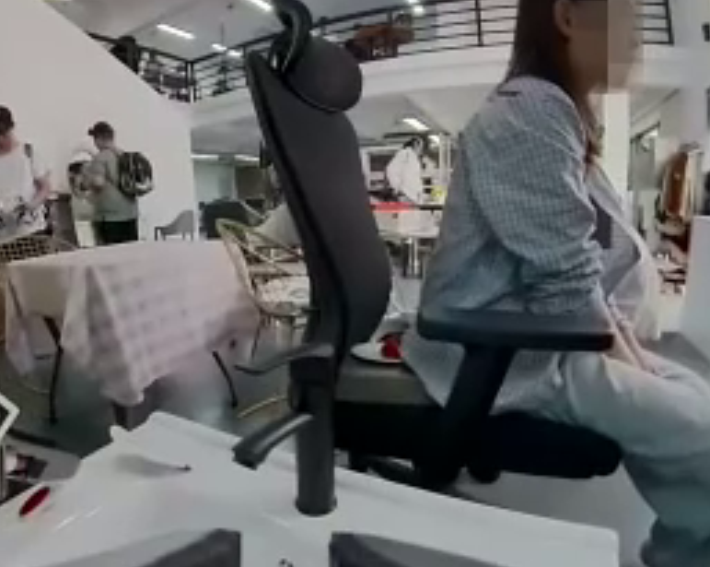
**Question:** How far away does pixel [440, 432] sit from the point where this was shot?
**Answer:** I'd estimate 57.5 cm.

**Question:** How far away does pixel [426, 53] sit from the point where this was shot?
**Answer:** I'd estimate 550.1 cm.

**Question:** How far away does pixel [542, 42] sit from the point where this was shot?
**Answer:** I'd estimate 62.1 cm.

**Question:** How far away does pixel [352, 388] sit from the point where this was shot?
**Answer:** I'd estimate 69.4 cm.

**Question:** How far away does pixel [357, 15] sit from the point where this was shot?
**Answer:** I'd estimate 587.7 cm.

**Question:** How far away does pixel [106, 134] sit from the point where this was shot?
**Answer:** I'd estimate 352.5 cm.

